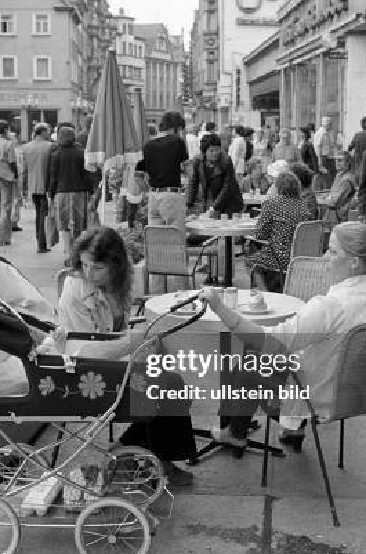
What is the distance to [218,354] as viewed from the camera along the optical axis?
4.28 meters

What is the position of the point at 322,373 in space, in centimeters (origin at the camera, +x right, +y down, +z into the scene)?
(61, 42, 419)

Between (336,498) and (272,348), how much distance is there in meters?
0.86

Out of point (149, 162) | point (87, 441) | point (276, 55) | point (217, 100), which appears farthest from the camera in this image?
point (217, 100)

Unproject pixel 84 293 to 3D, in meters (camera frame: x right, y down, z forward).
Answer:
(-0.44, 0.07, 4.34)

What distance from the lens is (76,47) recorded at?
72782 millimetres

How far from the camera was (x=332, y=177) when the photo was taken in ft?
58.9

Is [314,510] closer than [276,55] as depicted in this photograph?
Yes

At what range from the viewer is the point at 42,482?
414cm

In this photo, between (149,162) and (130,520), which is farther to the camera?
(149,162)

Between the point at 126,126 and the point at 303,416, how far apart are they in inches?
233

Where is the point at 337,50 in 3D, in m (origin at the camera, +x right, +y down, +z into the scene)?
(3.01, -4.41, 18.38)

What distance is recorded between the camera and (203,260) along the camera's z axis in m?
11.6

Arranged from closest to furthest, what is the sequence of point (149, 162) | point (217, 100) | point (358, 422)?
point (358, 422)
point (149, 162)
point (217, 100)

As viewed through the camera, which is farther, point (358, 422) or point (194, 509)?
point (358, 422)

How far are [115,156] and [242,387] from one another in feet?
18.6

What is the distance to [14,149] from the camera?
46.5 feet

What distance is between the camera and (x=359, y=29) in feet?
56.1

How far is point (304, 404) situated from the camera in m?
4.25

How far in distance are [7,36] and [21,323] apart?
66.6 metres

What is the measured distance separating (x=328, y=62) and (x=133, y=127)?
11.7 meters

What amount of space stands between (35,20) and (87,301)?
6411cm

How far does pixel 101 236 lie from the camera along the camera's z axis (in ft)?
14.2
